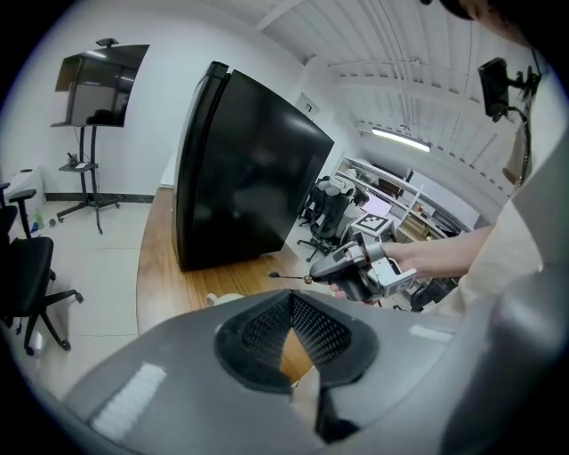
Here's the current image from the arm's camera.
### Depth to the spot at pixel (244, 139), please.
About 0.231 m

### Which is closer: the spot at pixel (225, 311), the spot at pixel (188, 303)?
The spot at pixel (225, 311)

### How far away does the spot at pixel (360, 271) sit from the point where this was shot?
About 0.241 m

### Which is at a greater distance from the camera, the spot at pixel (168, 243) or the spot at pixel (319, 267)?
The spot at pixel (168, 243)

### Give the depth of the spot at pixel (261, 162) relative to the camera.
About 0.283 m

